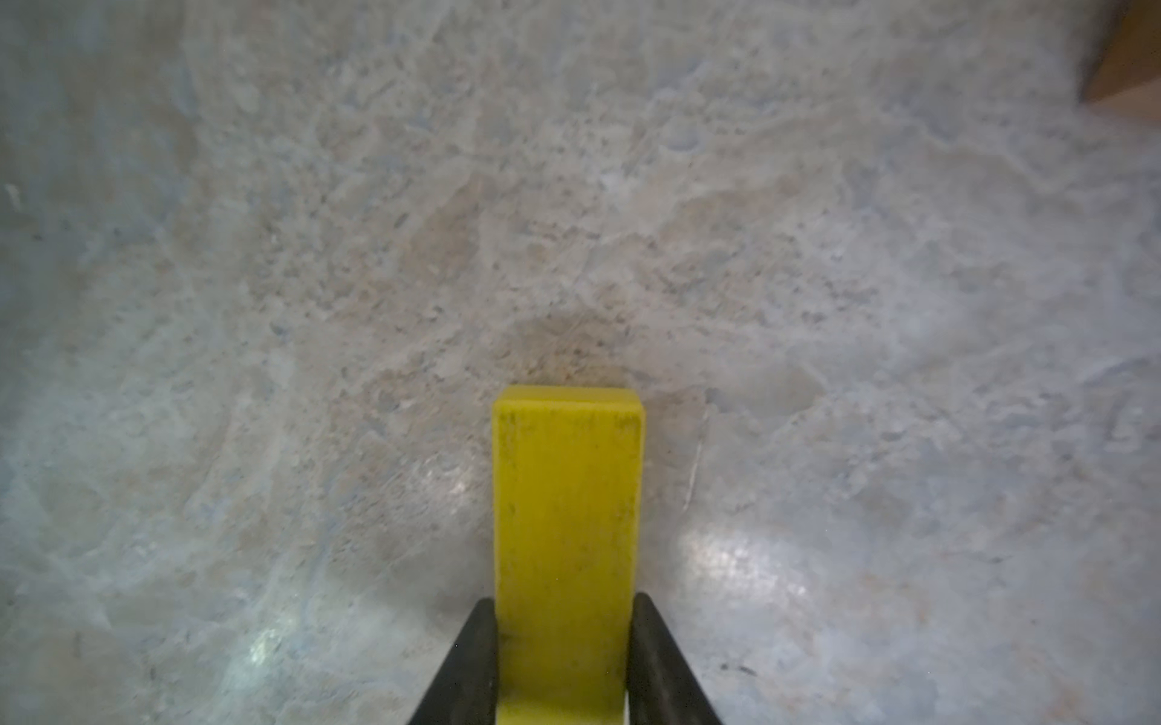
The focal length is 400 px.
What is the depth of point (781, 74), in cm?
6.8
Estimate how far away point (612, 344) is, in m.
0.08
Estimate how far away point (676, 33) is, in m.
0.07
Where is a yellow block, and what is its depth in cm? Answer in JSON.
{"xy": [550, 582], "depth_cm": 7.4}
